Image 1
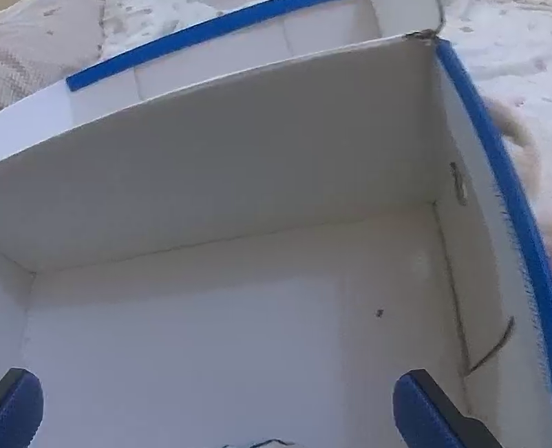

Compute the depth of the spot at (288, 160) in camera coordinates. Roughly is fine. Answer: About 225 mm.
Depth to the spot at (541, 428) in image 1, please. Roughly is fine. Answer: About 95 mm.
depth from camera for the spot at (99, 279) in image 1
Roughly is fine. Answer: About 303 mm.
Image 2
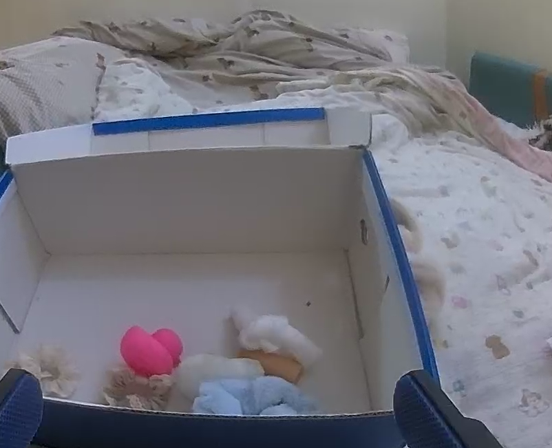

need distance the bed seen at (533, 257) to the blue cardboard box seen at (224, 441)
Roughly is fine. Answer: About 486 mm.
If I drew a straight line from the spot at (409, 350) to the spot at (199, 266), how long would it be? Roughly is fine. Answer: About 242 mm.
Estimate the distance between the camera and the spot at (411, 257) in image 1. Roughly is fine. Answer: About 243 mm.
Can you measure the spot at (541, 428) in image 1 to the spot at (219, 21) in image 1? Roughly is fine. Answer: About 419 mm.
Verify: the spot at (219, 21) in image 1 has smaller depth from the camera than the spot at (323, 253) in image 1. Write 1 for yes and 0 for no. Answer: 0
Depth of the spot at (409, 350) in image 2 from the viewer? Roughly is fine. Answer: About 235 mm.
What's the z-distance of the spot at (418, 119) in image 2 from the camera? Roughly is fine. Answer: About 1120 mm.
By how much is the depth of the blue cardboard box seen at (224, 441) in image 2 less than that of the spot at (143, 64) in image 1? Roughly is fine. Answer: 198 mm.
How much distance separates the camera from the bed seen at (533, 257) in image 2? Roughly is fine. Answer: About 503 mm.
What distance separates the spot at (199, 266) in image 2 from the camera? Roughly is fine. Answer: About 417 mm.
